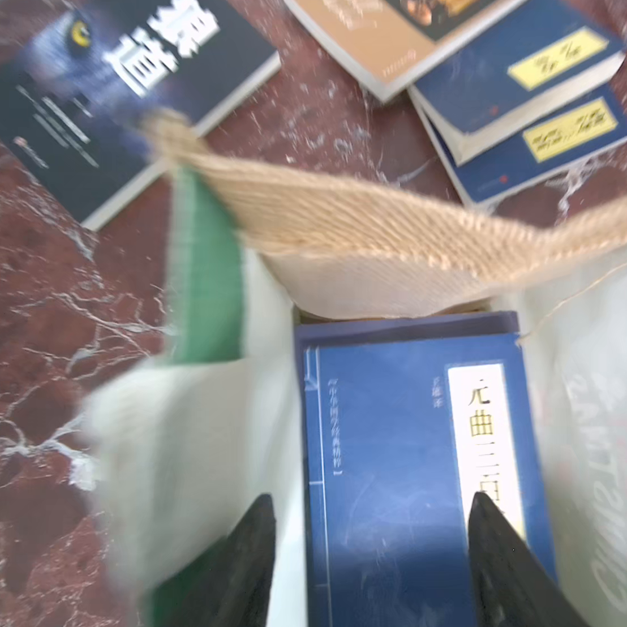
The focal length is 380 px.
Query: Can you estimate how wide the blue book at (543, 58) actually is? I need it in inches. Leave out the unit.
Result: 3.7
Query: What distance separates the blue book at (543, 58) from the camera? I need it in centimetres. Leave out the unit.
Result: 34.4
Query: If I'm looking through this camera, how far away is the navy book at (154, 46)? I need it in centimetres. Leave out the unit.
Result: 32.3
